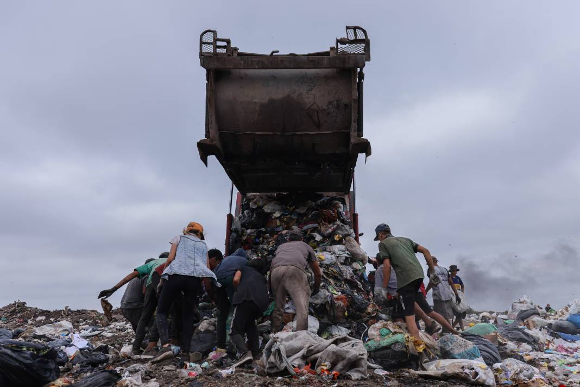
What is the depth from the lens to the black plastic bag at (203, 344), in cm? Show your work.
Opposite edges: (191, 343), (216, 343)
Physical span across the view: about 26.9 cm
Span in the image = 216 - 191 = 25 px
Focal length: about 430 px
Depth = focal length * physical span / span in the image = 430 * 26.9 / 25 = 462.7 cm
